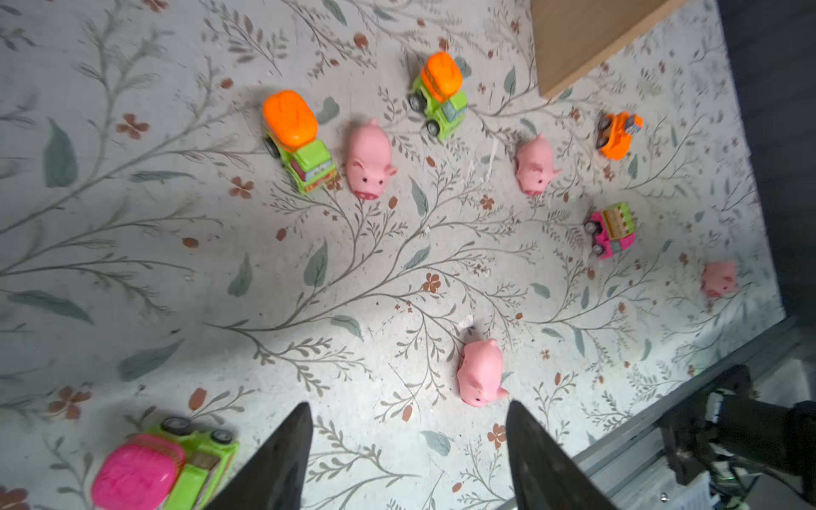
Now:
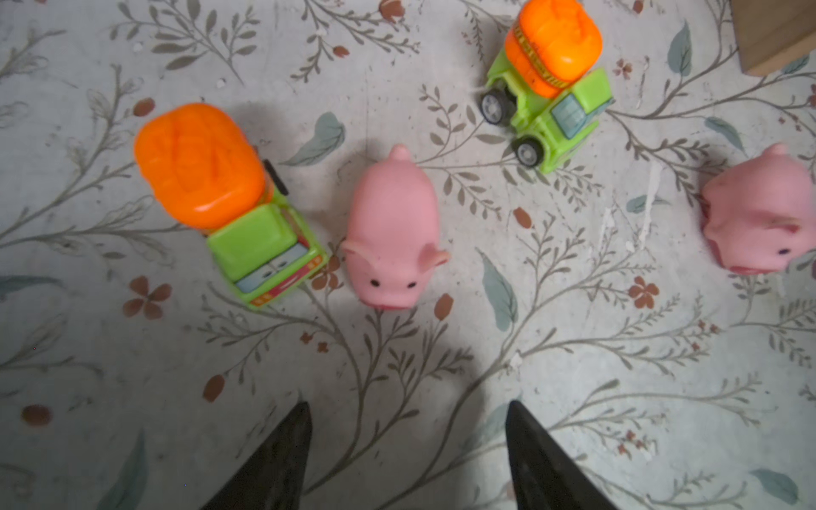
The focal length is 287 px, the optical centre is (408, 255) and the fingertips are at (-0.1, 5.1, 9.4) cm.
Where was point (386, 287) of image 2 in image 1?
[369, 183]
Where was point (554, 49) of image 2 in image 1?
[441, 80]
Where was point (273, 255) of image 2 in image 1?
[321, 162]
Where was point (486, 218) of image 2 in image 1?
[412, 160]
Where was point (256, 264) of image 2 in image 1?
[314, 165]
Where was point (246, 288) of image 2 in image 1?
[306, 178]
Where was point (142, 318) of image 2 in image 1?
[240, 198]
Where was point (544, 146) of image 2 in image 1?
[439, 126]
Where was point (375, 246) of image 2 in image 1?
[365, 163]
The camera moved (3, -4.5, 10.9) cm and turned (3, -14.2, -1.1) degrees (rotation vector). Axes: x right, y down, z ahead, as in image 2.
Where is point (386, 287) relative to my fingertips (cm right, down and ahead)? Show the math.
In image 1: (369, 183)
Lens distortion: small, but non-square pixels can throw off triangulation
Estimated depth ≈ 8.8 cm
Right of the camera = (x - centre x) · depth / focal length = (386 - 408) · 8.8 / 287 = -0.7 cm
Down from the camera = (y - centre y) · depth / focal length = (287 - 255) · 8.8 / 287 = 1.0 cm
Offset = (right, down, depth) - fingertips = (-0.7, 1.0, 8.8) - (-0.1, 5.1, 9.4) = (-0.6, -4.1, -0.6) cm
Is that point where the fingertips would close? no
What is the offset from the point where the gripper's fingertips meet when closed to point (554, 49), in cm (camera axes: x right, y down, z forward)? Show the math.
In image 1: (441, 80)
Lens distortion: small, but non-square pixels can throw off triangulation
Estimated depth ≈ 9.3 cm
Right of the camera ≈ 4.7 cm
Down from the camera ≈ -6.3 cm
Offset = (right, down, depth) - fingertips = (4.7, -6.3, 9.3) - (-0.1, 5.1, 9.4) = (4.8, -11.4, -0.1) cm
Is that point where the fingertips would close? no
